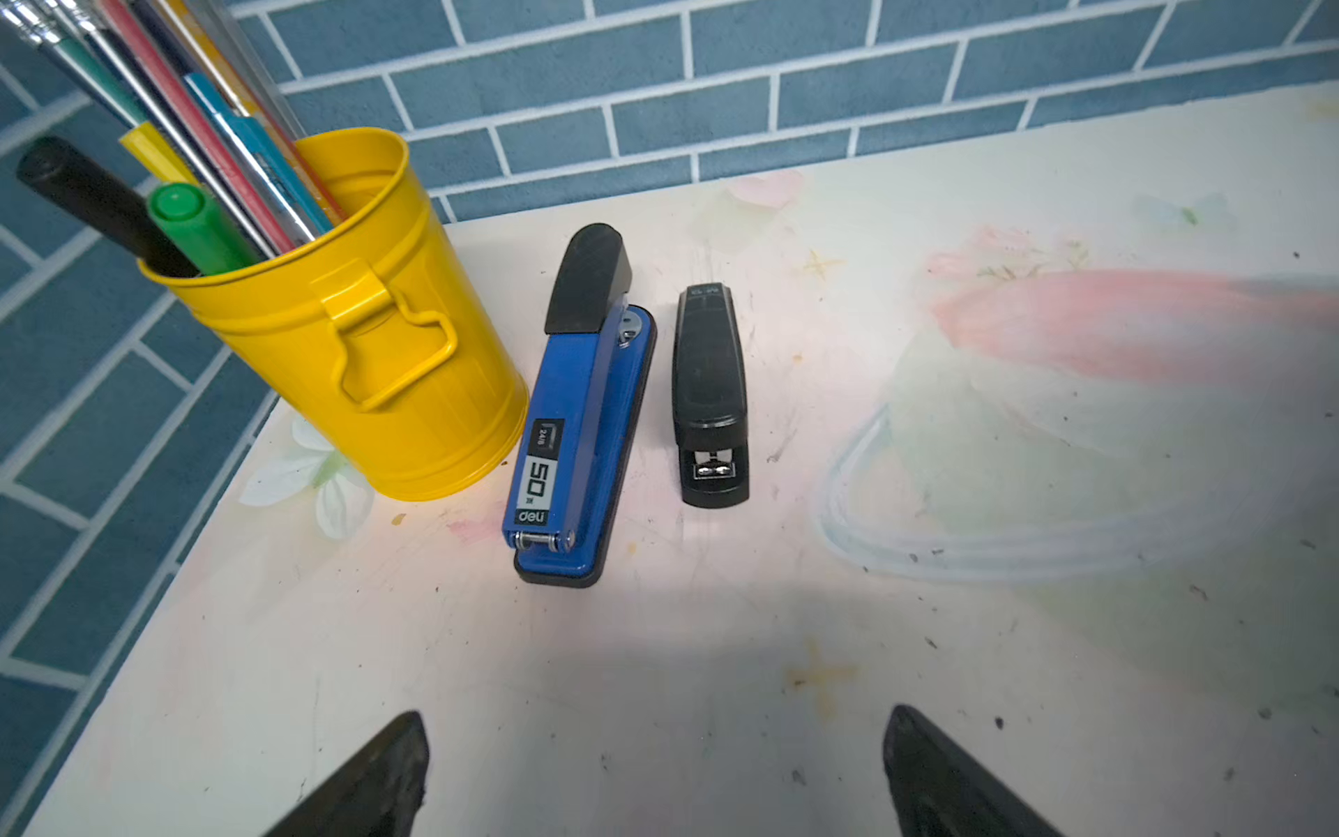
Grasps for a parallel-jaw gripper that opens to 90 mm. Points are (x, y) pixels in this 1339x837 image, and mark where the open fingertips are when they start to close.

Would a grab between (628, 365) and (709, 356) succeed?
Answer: No

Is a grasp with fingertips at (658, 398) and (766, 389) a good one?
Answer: Yes

